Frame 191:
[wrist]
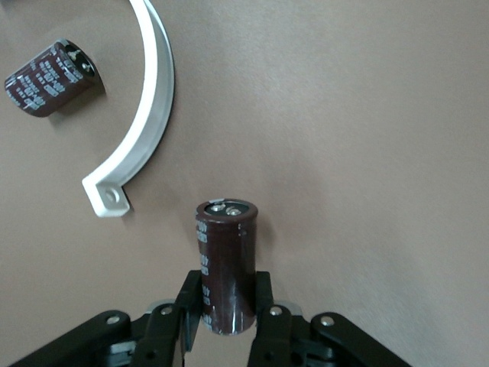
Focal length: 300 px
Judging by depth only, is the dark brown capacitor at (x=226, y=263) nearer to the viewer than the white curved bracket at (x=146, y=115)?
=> Yes.
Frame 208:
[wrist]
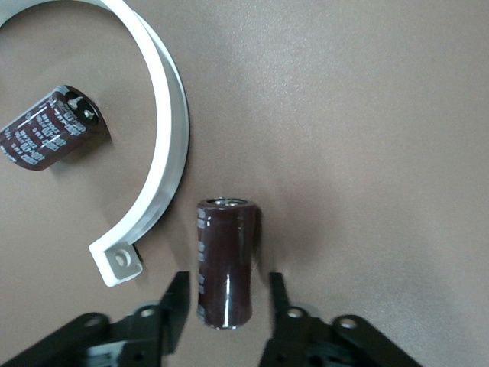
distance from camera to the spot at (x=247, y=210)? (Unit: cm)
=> 14.6
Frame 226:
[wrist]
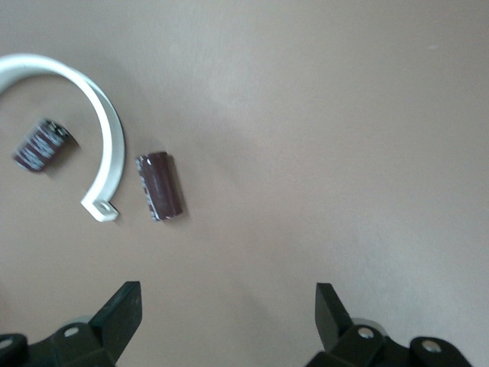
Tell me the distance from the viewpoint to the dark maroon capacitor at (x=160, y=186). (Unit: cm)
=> 27.2
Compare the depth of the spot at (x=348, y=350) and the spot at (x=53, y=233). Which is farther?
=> spot at (x=53, y=233)
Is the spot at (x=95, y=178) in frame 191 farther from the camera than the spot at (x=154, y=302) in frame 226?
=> No.
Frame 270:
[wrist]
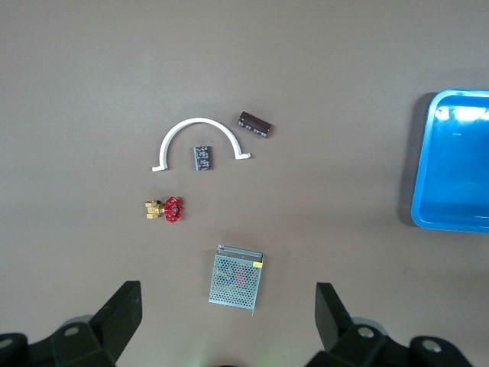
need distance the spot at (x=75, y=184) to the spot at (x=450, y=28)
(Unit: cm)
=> 80.4
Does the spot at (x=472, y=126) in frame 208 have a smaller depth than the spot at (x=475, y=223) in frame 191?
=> Yes.
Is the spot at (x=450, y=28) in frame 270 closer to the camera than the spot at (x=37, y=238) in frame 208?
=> No.
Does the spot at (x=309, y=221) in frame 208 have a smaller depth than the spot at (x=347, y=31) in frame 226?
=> Yes.
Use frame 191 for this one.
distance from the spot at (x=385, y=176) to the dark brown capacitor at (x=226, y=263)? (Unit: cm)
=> 10.6
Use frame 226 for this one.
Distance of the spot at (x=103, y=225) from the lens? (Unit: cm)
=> 30.6
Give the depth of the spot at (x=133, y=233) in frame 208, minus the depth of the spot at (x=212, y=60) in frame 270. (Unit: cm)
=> -41.3
